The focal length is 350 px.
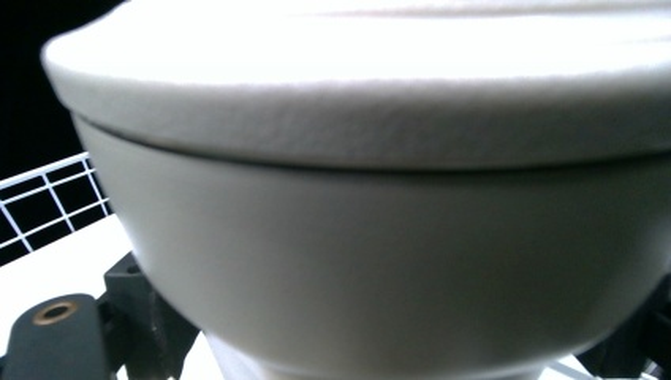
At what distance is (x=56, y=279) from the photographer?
0.202 meters

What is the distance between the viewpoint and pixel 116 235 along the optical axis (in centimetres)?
23.6
